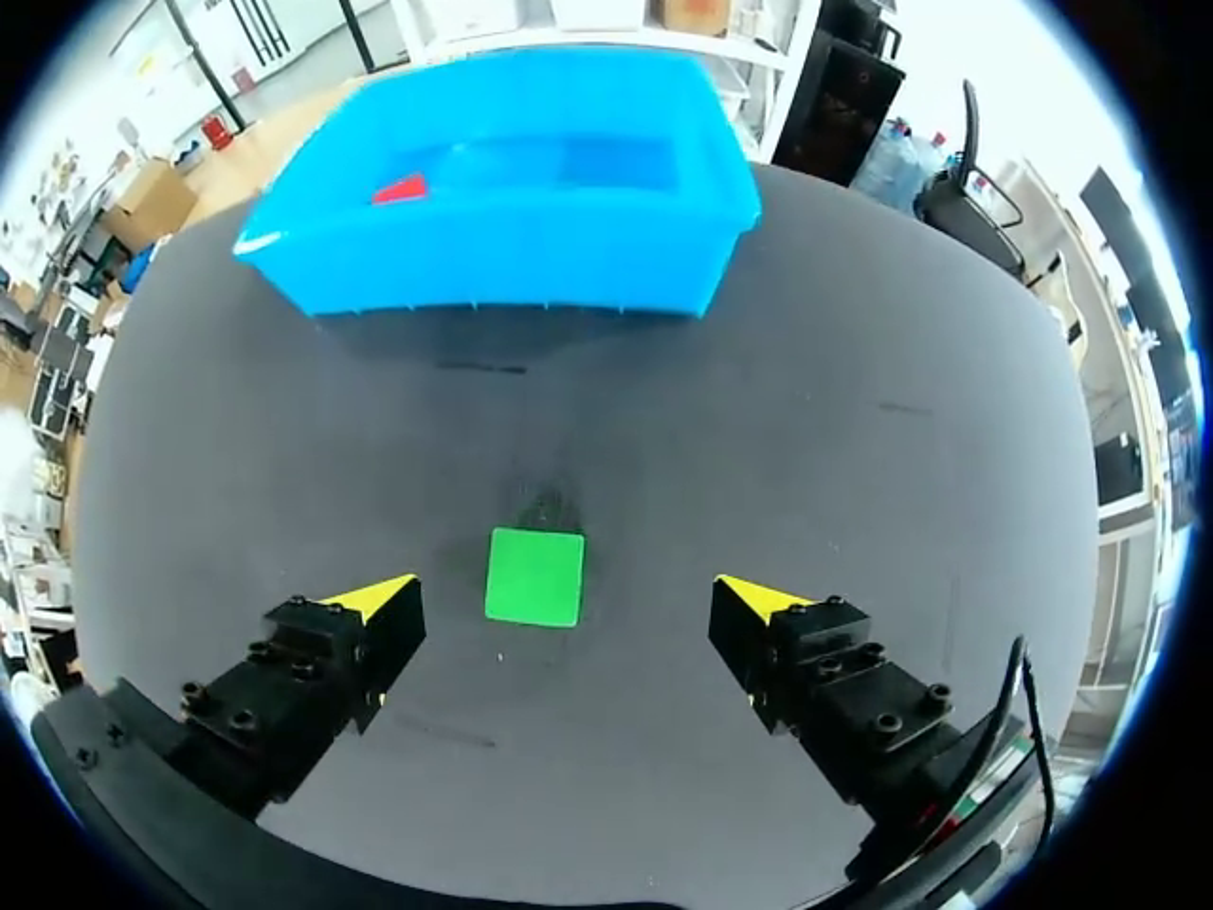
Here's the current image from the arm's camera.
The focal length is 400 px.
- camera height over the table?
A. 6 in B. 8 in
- A.
